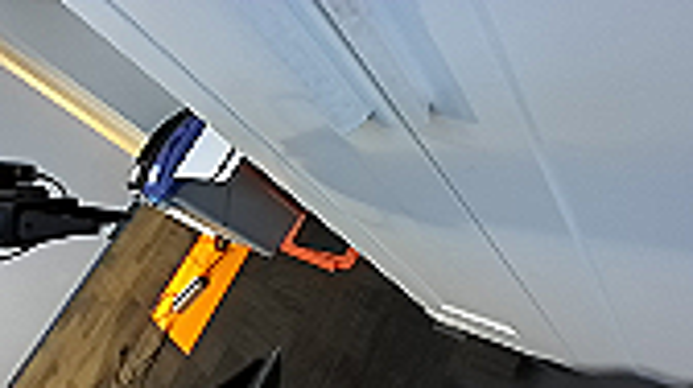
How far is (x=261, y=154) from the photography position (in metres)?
0.622

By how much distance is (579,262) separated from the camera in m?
0.398

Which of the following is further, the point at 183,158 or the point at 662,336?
the point at 183,158

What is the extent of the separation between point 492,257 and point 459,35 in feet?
1.198

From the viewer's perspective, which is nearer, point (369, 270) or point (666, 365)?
point (666, 365)

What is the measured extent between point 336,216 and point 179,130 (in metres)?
1.110

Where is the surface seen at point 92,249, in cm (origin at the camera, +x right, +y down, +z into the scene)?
(-134.6, 28.9, 197.7)

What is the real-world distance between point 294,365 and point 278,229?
0.625 metres

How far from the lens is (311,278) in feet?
5.020

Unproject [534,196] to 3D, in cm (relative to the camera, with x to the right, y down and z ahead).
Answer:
(18.5, -0.1, 33.6)

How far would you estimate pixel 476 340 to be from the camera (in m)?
1.014

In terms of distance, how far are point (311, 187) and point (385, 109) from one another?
0.330 meters

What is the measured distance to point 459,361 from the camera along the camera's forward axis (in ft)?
3.320

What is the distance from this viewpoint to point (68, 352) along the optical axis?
251.4 cm

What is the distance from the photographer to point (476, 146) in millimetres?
319

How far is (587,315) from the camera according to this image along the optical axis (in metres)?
0.529

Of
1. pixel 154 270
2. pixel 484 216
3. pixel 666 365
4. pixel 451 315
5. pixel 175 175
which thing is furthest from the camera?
pixel 154 270

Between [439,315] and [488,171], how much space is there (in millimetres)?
807

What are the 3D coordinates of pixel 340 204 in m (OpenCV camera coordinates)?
(0.007, 0.013, 0.651)

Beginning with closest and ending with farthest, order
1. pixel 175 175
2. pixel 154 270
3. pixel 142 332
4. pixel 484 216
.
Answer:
pixel 484 216
pixel 175 175
pixel 142 332
pixel 154 270

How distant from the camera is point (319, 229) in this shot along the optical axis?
5.412 ft

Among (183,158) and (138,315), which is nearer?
(183,158)

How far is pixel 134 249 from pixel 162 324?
1.115 metres
